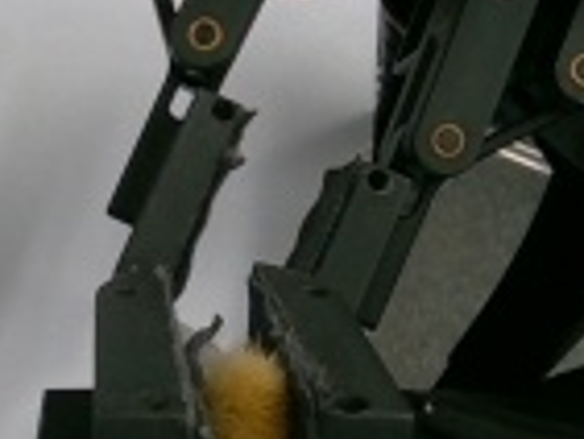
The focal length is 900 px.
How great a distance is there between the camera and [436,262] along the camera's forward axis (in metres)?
1.324

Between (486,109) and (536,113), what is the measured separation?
0.54 inches

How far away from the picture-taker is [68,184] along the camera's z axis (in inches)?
11.86

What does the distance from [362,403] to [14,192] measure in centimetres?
23.3

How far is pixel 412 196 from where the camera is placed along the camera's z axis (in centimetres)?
13.9

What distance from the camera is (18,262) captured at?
274 mm

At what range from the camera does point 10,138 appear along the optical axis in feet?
0.989

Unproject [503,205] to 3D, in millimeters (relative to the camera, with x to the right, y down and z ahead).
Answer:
(314, -19, 1462)

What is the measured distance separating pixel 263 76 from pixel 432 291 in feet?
3.102

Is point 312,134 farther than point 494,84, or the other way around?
point 312,134

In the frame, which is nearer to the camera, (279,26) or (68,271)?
(68,271)

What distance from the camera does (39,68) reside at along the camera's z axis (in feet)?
1.072

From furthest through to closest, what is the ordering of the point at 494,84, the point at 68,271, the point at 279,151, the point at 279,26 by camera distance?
the point at 279,26 > the point at 279,151 > the point at 68,271 > the point at 494,84

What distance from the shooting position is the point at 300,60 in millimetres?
394

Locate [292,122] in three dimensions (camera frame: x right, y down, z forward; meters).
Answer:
(-0.002, -0.038, 0.369)

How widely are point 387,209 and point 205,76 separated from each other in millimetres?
34

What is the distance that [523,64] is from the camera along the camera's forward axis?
14.8 cm

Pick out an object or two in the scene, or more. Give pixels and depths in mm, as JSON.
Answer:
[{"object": "yellow bristle tuft", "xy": [250, 432], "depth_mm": 86}]
